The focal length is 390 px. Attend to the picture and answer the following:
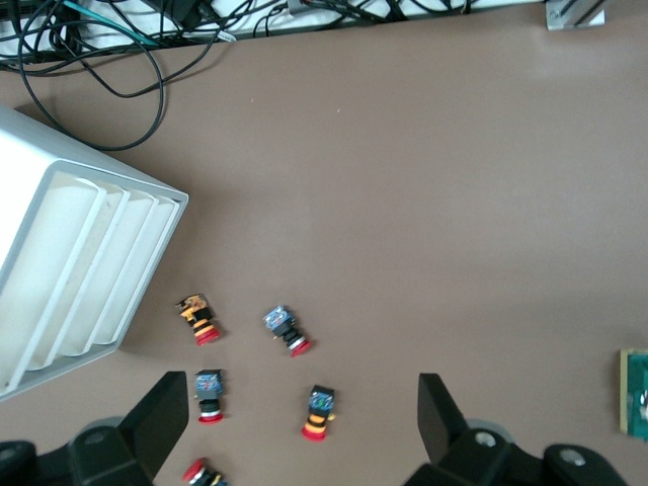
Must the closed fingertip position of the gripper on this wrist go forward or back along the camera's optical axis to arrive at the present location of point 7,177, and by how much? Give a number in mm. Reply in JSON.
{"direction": "forward", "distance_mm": 186}

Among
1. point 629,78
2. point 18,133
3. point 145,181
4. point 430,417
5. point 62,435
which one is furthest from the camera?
point 62,435

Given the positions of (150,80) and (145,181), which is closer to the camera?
(145,181)

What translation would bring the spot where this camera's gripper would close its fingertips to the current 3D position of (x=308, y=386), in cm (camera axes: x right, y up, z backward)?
(-2.0, -15.8, -45.7)

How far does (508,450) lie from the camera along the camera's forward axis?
0.100 meters

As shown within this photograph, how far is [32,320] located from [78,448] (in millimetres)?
408

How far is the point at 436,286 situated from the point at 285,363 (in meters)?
0.268

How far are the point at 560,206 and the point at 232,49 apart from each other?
1.857ft

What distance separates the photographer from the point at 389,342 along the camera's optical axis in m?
0.611

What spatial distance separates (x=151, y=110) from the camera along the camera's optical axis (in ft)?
2.084

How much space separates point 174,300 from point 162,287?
3.0 cm

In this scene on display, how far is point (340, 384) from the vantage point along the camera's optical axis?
618 mm

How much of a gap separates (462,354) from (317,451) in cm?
27.5

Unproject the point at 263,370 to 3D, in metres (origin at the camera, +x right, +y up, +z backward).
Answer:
(-0.101, -0.196, -0.627)

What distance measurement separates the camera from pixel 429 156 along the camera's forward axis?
0.602 metres

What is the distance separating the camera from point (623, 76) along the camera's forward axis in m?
0.578

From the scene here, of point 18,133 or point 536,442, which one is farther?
point 536,442

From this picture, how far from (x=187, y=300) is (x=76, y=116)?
362 mm

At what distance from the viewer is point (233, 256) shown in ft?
2.063

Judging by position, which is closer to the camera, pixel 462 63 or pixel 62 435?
pixel 462 63

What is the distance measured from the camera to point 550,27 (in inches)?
22.85

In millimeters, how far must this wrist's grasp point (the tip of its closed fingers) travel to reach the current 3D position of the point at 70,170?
340

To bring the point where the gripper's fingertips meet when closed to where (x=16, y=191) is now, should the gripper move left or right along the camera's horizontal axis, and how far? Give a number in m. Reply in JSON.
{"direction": "left", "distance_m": 0.269}

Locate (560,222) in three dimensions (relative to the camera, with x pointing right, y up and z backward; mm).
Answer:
(352, 38, -589)

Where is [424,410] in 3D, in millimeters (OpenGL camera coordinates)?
(35, -58, -139)

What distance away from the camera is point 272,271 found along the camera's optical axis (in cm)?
62.4

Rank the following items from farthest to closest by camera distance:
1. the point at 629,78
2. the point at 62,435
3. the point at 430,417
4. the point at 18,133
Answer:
the point at 62,435
the point at 629,78
the point at 18,133
the point at 430,417
